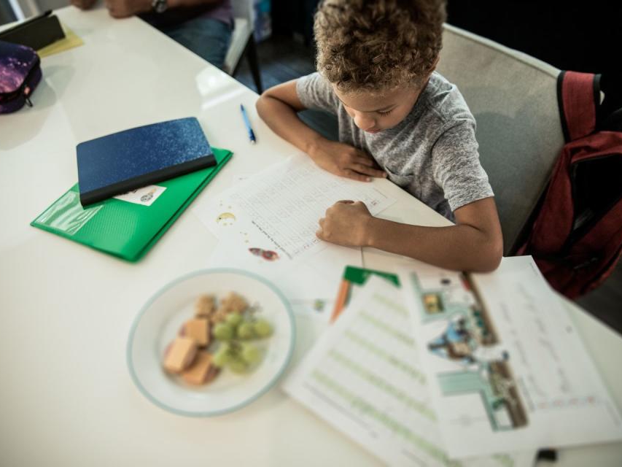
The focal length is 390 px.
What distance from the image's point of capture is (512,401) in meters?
0.50

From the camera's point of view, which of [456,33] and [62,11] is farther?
[62,11]

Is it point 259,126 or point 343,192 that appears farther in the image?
point 259,126

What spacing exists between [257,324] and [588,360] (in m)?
0.45

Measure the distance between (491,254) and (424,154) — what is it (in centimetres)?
26

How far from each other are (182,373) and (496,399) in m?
0.42

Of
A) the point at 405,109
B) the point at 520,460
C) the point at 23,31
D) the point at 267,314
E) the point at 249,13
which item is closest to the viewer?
the point at 520,460

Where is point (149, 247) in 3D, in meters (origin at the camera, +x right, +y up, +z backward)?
(-0.29, -0.03, -0.70)

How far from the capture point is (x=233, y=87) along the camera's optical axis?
3.50 feet

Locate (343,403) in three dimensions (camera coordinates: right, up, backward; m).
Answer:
(0.04, -0.22, -0.51)

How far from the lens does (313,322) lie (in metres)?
0.60

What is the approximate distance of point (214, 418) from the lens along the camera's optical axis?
0.52 meters

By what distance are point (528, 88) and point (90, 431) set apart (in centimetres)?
100

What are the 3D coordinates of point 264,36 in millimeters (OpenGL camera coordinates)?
(-335, 1405, -2783)

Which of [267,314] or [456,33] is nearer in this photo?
[267,314]

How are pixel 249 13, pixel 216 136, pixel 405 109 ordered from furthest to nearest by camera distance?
pixel 249 13, pixel 216 136, pixel 405 109

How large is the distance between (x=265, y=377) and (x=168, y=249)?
311 millimetres

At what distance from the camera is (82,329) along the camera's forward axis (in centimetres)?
62

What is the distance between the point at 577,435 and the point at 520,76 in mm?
701

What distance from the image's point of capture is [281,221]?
741mm

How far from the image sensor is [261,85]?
2189 millimetres

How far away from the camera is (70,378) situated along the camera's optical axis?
567 mm

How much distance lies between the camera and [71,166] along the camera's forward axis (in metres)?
0.87
